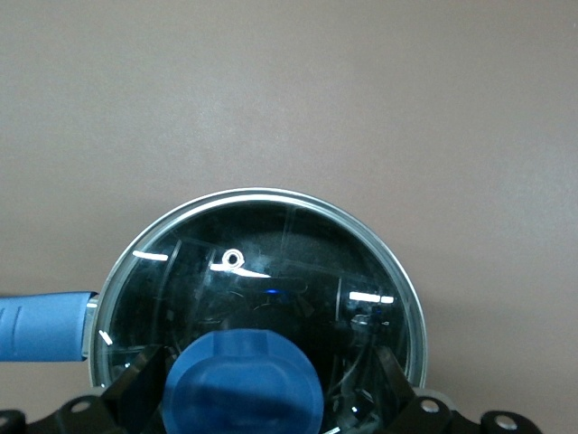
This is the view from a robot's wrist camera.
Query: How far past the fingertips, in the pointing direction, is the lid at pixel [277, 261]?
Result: 1.8 centimeters
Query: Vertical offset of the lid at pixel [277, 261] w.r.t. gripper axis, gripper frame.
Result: 4.0 centimeters up
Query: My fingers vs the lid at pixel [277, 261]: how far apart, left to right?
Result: 0.3 centimeters to the right
